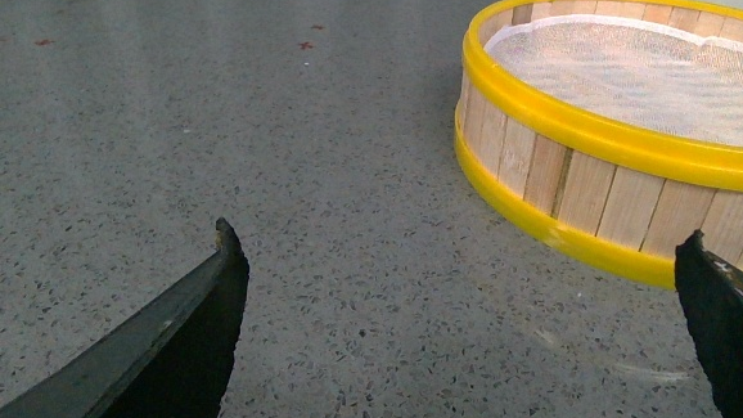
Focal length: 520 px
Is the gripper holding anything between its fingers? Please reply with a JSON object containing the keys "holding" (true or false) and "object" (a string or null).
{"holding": false, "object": null}

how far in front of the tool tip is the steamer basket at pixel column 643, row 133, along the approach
87mm.

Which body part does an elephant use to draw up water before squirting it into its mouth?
An elephant uses its trunk to draw up water.

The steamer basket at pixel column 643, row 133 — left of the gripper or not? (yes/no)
No.

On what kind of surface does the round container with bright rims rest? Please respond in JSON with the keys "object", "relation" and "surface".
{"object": "round container with bright rims", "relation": "on", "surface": "grey speckled surface"}

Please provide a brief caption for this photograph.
Yellow-rimmed round basket near an open gripper

